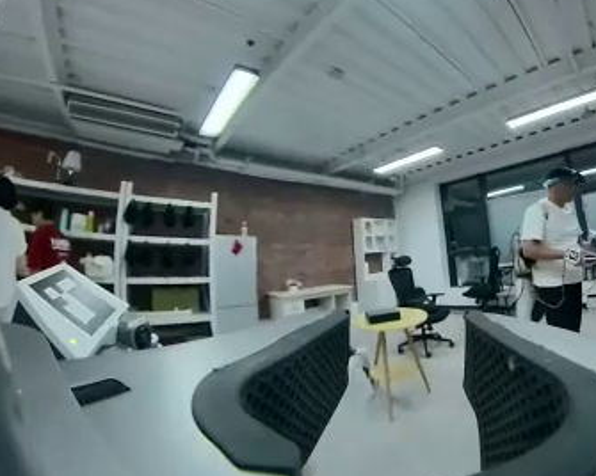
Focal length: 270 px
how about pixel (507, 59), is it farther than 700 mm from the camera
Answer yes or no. yes
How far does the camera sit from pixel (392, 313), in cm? Depth: 194.6 cm.
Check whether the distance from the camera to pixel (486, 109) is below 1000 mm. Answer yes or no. no
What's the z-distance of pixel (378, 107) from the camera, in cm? 275.7 cm or so.
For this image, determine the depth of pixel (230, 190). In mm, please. About 4114 mm.
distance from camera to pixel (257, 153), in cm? Pixel (257, 153) sits about 430.5 cm away.
